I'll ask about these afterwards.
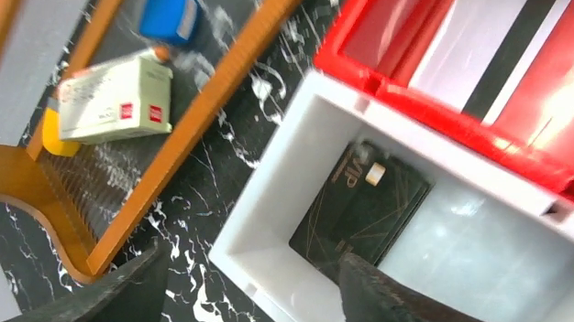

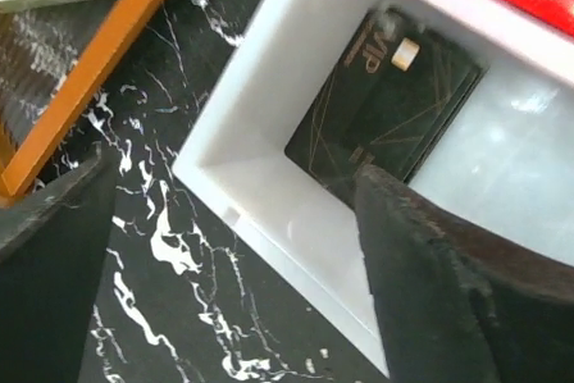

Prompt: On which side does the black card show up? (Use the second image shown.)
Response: Right

